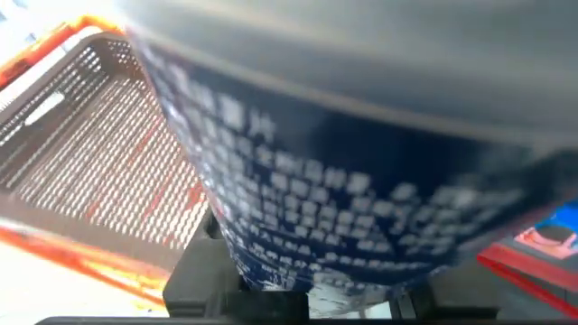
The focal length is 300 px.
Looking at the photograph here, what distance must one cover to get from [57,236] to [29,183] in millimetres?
133

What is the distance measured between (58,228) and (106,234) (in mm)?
62

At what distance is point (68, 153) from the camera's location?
0.48 m

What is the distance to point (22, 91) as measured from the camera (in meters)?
0.46

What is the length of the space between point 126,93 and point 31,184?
0.697ft

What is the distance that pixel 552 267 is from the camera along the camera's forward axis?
67.8 cm

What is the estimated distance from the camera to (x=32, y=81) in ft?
1.55

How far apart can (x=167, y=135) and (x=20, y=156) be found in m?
0.23

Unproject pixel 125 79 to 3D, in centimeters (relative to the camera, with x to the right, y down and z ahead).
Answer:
(-31.7, -16.7, 56.1)

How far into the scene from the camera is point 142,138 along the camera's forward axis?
19.68 inches

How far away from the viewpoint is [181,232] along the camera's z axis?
413 millimetres

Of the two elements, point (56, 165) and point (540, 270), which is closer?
point (56, 165)

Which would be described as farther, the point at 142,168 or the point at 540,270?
the point at 540,270

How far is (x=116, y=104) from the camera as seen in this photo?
0.53m

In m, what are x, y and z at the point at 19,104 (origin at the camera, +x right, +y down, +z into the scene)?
(-0.423, -0.097, 0.454)

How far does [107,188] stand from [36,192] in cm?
10.5

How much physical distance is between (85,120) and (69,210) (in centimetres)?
17.7

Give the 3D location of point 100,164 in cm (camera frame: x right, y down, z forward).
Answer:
(-30.7, -0.3, 47.3)

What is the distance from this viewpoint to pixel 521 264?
0.70 metres

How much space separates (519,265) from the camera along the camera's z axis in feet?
2.28
